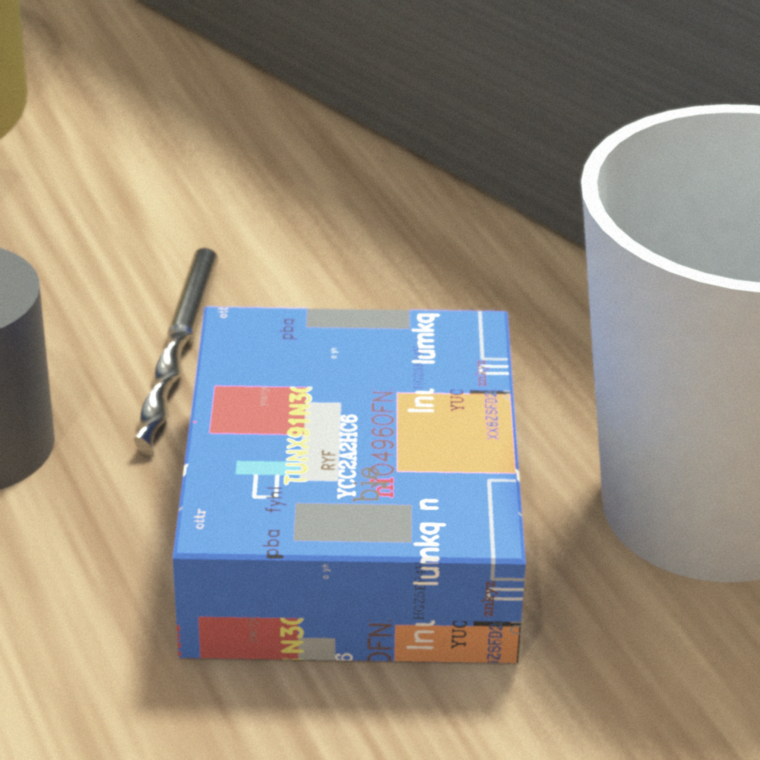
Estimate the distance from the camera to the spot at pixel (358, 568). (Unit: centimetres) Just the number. 41.6
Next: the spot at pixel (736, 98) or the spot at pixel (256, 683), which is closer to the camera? spot at pixel (256, 683)
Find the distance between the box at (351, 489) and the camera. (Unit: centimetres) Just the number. 43.1
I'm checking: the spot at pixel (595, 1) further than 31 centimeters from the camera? yes
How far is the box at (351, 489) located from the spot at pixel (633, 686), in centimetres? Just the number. 7.0
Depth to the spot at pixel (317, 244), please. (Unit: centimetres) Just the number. 55.5
